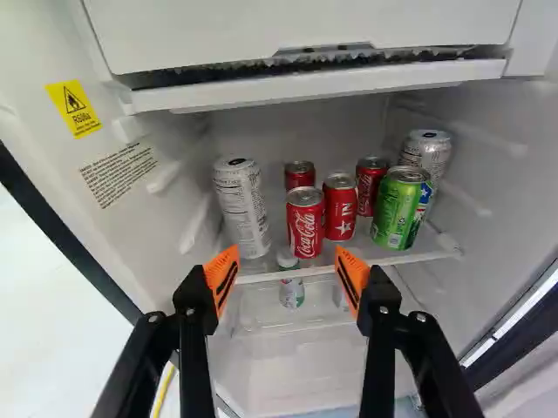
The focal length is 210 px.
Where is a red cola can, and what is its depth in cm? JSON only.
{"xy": [299, 171], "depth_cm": 36.9}
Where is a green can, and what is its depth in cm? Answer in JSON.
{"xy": [405, 187], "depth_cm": 26.7}
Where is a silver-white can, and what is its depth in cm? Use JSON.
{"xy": [237, 176], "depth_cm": 25.8}
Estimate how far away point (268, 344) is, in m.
0.572
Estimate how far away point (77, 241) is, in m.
0.145
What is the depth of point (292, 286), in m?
0.425
